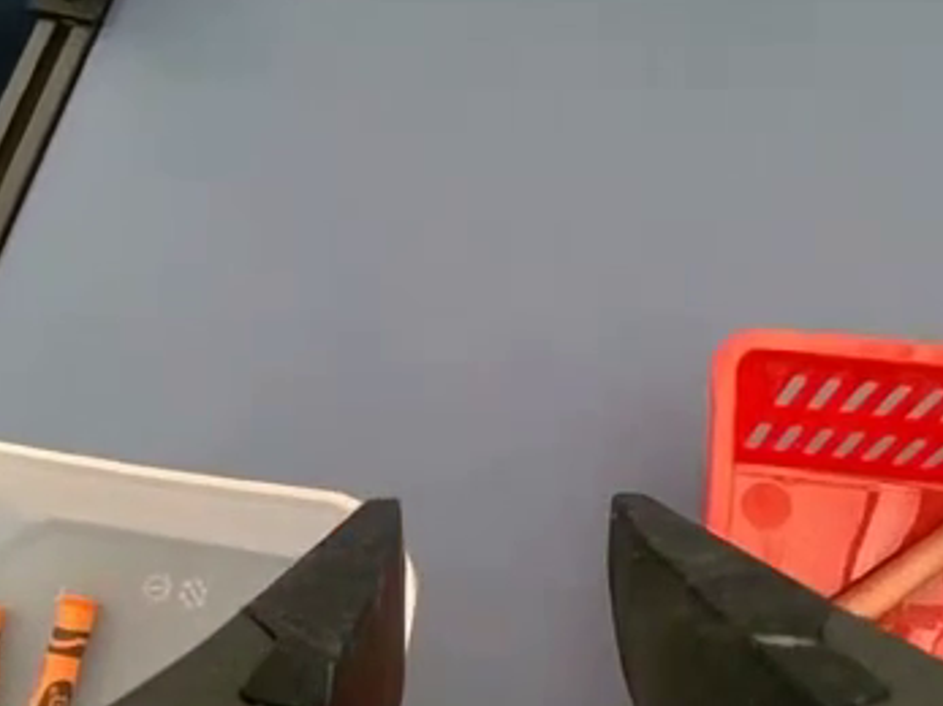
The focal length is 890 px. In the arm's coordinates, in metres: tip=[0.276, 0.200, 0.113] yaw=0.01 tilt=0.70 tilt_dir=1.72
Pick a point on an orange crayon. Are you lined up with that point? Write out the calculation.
Orange crayon: pixel (77, 609)
Going straight down, the gripper lands at: (518, 626)
Gap right in the image ≈ -0.109 m
Gap up in the image ≈ 0.004 m
Image right, in the arm's axes = (cos(yaw), sin(yaw)) = (cos(0.01), sin(0.01)) = (1.000, 0.010)
Image up, in the arm's axes = (-sin(yaw), cos(yaw)) = (-0.010, 1.000)
Move = gap right × image right + gap up × image up = -0.109 × (1.000, 0.010) + 0.004 × (-0.010, 1.000) = (-0.109, 0.003) m
Goal = tip + move = (0.276, 0.200) + (-0.109, 0.003) = (0.167, 0.203) m
Length of the move = √((-0.109)² + 0.003²) = 0.109 m
Lined up (within 0.02 m)? 0.109 ≥ 0.02, so no
